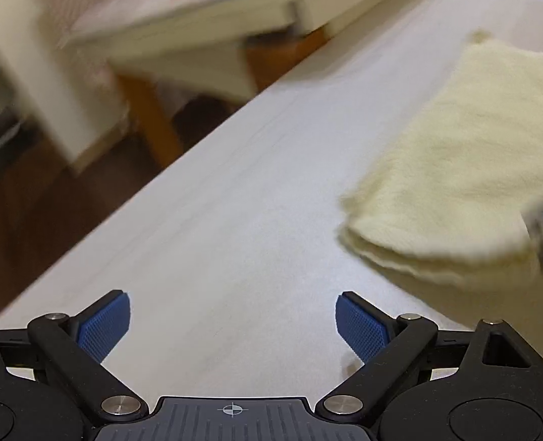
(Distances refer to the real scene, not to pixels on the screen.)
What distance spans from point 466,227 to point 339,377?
0.109 metres

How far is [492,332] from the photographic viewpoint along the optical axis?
89mm

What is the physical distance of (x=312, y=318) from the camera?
19.1 cm

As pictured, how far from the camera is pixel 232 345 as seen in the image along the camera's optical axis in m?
0.193

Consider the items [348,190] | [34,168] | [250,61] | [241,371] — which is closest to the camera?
[241,371]

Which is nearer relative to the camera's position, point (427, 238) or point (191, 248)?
point (427, 238)

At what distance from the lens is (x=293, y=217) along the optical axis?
0.799 ft

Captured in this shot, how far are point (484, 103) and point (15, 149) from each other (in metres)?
2.840

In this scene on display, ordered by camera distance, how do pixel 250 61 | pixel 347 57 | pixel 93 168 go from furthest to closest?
pixel 93 168
pixel 250 61
pixel 347 57

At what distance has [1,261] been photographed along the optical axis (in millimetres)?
1413

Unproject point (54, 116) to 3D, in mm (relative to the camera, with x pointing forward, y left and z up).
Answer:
(1491, 996, 482)

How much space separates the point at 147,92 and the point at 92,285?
0.801 metres

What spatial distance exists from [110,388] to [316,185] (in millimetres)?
211

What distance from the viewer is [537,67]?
0.877ft

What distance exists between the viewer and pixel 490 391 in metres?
0.058

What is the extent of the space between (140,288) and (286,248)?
0.101 metres

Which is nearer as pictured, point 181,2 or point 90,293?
point 90,293

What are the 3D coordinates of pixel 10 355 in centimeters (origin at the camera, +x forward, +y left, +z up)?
(7.7, 6.7, -3.7)

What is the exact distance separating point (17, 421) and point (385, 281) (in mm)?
179

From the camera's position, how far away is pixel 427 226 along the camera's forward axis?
206 mm

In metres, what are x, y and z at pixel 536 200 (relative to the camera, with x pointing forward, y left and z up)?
(0.189, -0.163, 0.010)

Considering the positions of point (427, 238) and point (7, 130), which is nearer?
point (427, 238)

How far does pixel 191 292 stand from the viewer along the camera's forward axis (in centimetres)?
22.5
